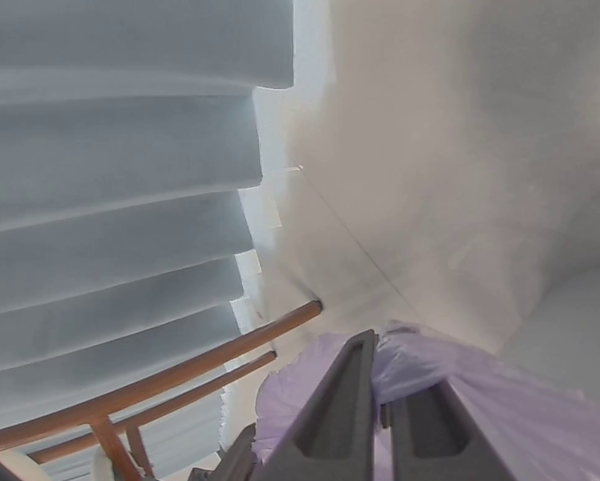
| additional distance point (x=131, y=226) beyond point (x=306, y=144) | 0.091 m. |
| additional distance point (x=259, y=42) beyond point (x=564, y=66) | 0.207 m. |
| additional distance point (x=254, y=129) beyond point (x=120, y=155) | 0.101 m. |
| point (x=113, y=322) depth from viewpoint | 0.657 m. |
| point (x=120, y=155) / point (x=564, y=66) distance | 0.507 m. |
